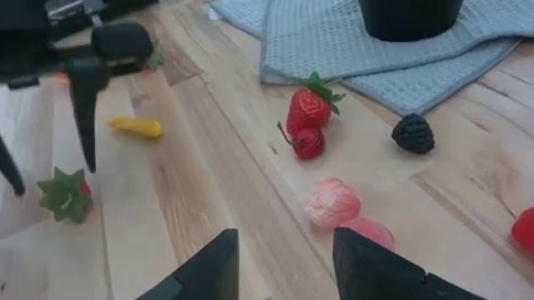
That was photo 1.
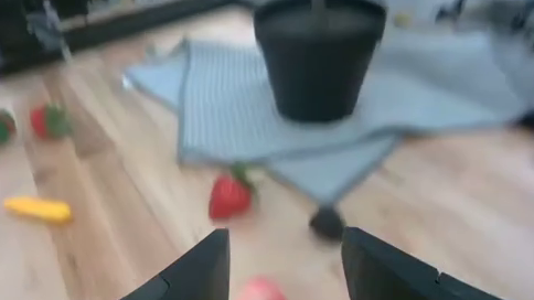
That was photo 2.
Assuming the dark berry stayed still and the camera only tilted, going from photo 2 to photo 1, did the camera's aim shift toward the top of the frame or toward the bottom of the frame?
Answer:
toward the bottom of the frame
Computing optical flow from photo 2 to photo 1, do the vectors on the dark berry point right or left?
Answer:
right
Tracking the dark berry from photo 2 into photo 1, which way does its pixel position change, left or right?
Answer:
right
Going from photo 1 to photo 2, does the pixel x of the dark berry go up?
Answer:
no
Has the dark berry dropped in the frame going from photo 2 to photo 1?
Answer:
no
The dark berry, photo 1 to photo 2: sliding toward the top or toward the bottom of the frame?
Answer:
toward the bottom
